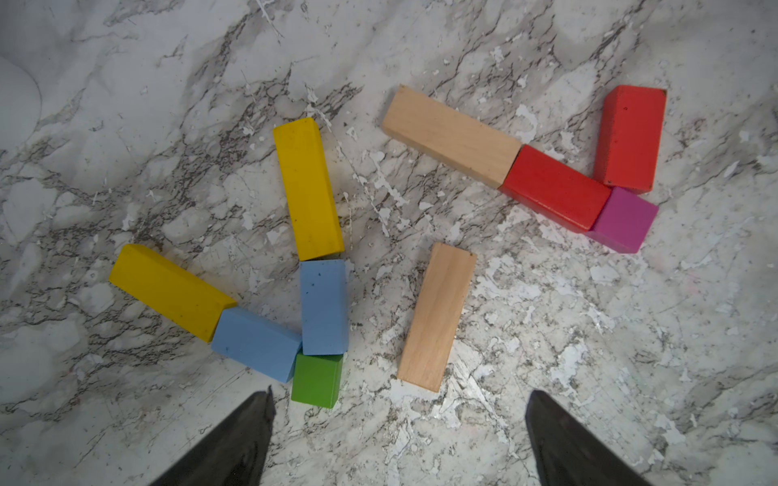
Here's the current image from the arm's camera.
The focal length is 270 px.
Q1. What's the span of the red block @ (633,110) along its longest direction? Tell me briefly.
A1. My estimate is 60 millimetres.

Q2. Can you measure the magenta cube @ (620,230) to the red block @ (633,110)? Tell me briefly.
A2. 72 millimetres or so.

Q3. Width across the magenta cube @ (620,230), please. Tell me briefly.
A3. Maybe 30 millimetres.

Q4. Measure the width of the green cube @ (317,370) from the image. Tell me briefly.
A4. I'd estimate 32 millimetres.

Q5. How far back from the lens is the magenta cube @ (620,230)? Tell me briefly.
A5. Roughly 170 millimetres.

